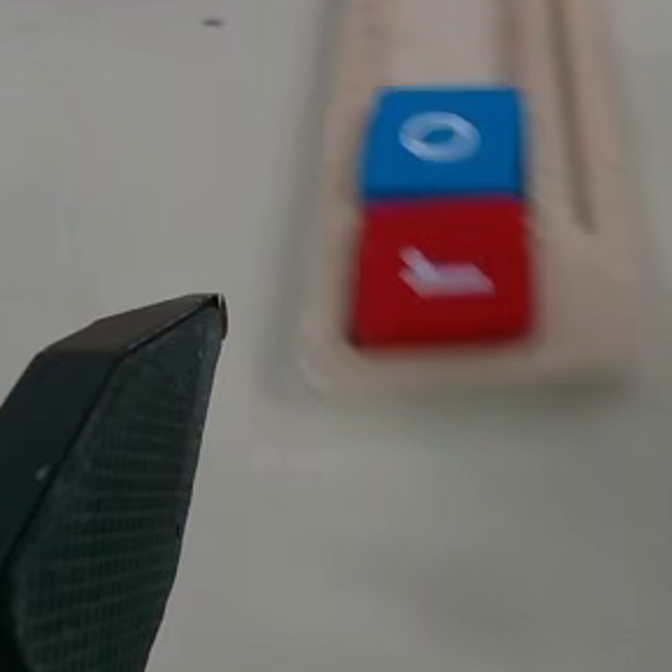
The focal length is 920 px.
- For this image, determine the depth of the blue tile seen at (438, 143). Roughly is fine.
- Approx. 18 centimeters
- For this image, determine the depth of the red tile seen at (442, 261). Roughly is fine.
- Approx. 16 centimeters
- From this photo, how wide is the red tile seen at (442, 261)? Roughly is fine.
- Approx. 3 centimeters
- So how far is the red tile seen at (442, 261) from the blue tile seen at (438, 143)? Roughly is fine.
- Approx. 3 centimeters
